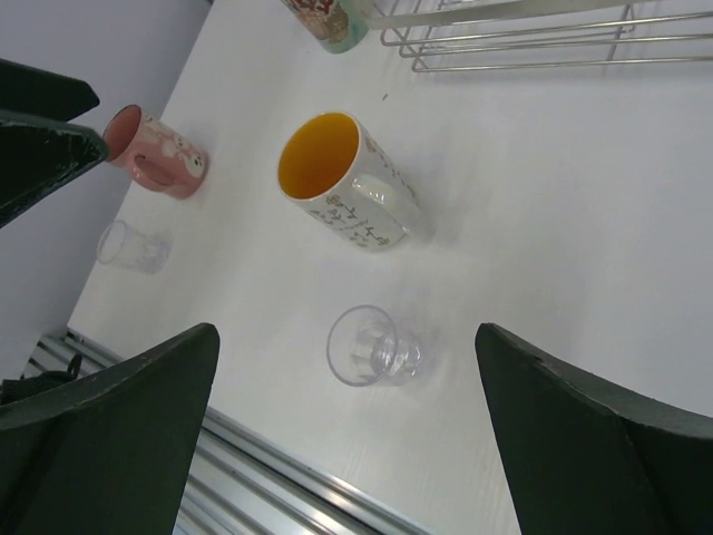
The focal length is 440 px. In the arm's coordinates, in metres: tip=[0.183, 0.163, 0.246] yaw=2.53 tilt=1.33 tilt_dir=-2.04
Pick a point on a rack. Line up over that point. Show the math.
Rack: at (635, 22)
Spot straight below the gripper: (502, 406)
Offset right in the picture ≈ 0.155 m
Offset up in the picture ≈ 0.281 m
Picture right, in the arm's axes = (cos(yaw), sin(yaw)) = (cos(2.53), sin(2.53)) = (-0.819, 0.574)
Picture up, in the arm's axes = (-sin(yaw), cos(yaw)) = (-0.574, -0.819)
Move = offset right × picture right + offset up × picture up = 0.155 × (-0.819, 0.574) + 0.281 × (-0.574, -0.819) = (-0.288, -0.141) m
Goal = tip + move = (0.183, 0.163) + (-0.288, -0.141) = (-0.105, 0.022) m
Distance to move = √((-0.288)² + (-0.141)²) = 0.321 m
Lined up before moving (within 0.02 m)? 0.321 ≥ 0.02, so no
